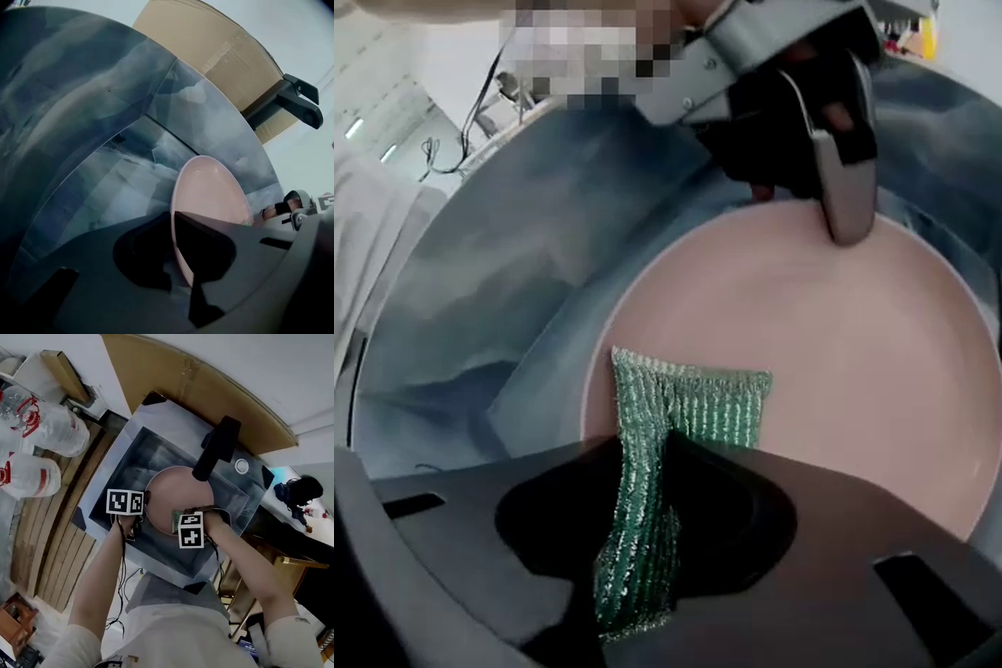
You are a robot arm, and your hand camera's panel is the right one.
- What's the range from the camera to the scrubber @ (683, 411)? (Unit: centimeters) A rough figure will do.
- 11 cm
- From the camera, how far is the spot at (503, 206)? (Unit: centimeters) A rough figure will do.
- 10 cm
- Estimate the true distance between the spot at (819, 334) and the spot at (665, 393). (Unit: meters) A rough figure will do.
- 0.10 m
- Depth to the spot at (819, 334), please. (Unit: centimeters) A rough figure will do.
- 11 cm
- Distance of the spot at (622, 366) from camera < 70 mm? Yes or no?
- No
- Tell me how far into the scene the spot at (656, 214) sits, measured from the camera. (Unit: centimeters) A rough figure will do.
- 17 cm
